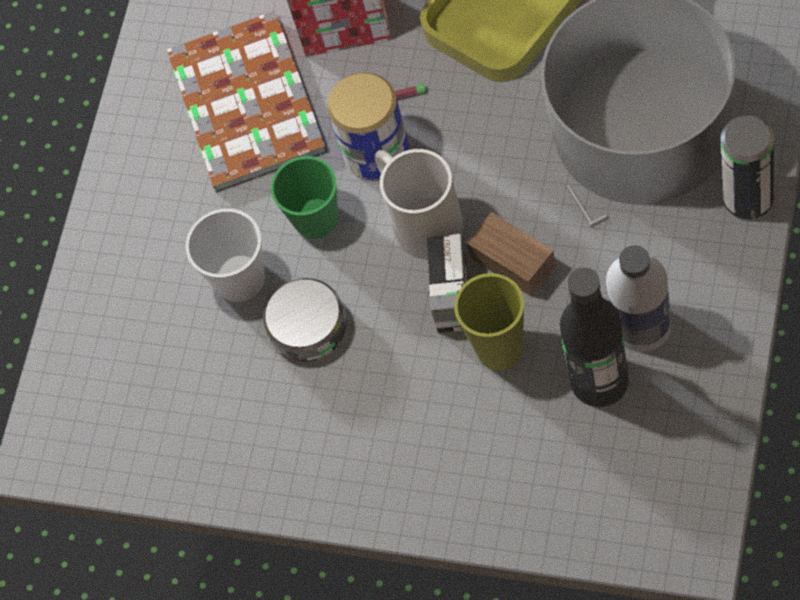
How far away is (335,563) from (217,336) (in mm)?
831

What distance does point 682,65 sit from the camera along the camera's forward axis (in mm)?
2574

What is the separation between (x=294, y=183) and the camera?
2534 mm

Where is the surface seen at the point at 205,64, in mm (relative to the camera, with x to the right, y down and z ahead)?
(-218, -264, 2648)

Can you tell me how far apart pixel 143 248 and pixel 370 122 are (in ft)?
0.975

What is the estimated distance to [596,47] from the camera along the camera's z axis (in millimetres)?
2568

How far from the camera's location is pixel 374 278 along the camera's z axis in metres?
2.518

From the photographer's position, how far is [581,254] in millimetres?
2496

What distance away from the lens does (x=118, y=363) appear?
8.258ft

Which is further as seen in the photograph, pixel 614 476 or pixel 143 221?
pixel 143 221

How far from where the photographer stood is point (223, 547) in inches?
130.13

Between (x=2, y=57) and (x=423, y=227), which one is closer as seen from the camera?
(x=423, y=227)

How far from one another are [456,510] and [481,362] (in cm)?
16.3

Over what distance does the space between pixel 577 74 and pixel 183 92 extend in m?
0.438

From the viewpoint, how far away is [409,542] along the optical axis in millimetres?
2383

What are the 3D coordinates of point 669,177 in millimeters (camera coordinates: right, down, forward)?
(280, -127, 2462)

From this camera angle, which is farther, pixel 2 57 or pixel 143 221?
pixel 2 57
